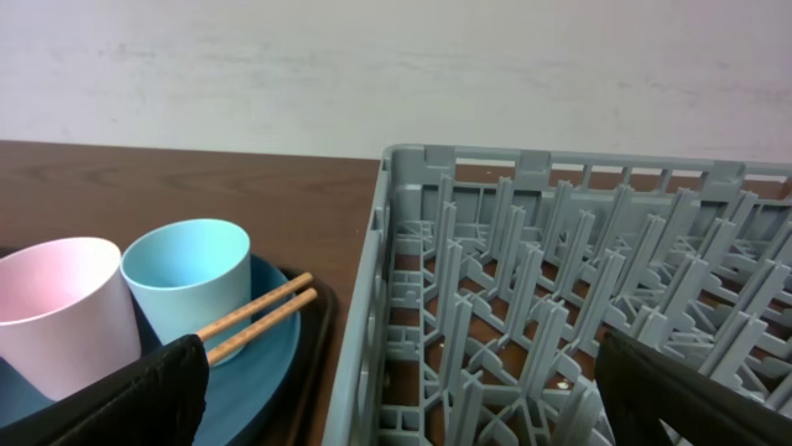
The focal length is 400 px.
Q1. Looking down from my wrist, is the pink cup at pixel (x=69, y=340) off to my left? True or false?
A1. True

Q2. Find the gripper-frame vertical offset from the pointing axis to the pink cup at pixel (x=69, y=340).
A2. Down 8.1 cm

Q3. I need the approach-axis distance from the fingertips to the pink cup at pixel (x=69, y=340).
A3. 10.1 cm

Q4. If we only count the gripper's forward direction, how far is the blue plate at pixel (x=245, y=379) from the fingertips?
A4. 13.2 cm

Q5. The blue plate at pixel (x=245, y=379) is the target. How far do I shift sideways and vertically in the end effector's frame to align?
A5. Left 10.2 cm and down 14.2 cm

